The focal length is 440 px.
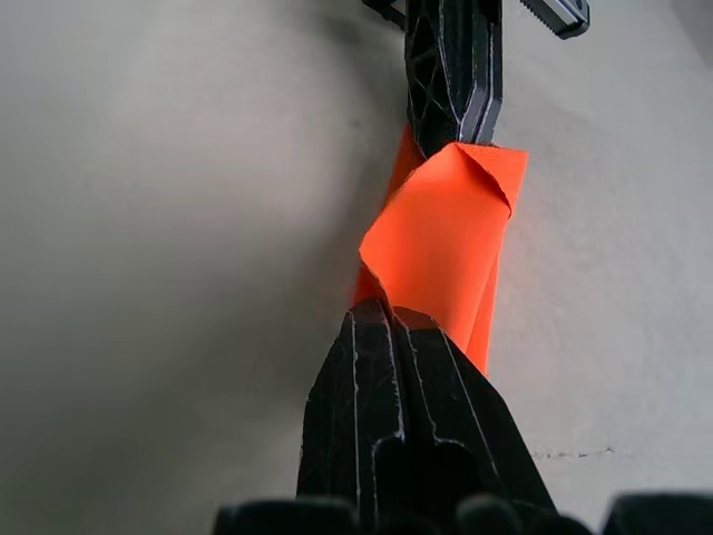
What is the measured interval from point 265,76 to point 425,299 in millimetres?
89

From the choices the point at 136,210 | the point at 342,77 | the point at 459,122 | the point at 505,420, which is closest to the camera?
the point at 505,420

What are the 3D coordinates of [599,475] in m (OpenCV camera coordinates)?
(0.072, 0.063, 0.129)

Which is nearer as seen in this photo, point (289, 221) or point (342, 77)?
point (289, 221)

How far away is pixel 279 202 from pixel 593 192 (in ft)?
0.439

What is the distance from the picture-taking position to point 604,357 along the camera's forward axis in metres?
0.146

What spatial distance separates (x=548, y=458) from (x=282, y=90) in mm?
139

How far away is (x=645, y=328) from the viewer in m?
0.159

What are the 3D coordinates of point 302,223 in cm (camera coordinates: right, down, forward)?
(-1.6, -1.2, 12.4)

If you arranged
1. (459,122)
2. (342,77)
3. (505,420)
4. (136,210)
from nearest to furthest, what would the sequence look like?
(505,420) → (136,210) → (459,122) → (342,77)

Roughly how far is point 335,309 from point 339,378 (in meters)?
0.052

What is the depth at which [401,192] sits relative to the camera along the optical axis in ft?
0.396

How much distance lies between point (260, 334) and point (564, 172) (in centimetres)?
14.2

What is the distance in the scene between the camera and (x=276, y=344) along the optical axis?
10.5cm

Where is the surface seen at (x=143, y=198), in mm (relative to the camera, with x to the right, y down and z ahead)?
(-53, -17, 106)

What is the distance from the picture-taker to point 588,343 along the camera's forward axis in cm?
14.6

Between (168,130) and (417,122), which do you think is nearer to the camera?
(168,130)

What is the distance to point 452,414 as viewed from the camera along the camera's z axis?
0.062 meters

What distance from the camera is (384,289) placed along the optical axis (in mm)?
105

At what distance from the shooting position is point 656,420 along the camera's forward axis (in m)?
0.144

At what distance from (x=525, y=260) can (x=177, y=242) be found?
0.365ft

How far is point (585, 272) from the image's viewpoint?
0.159 metres
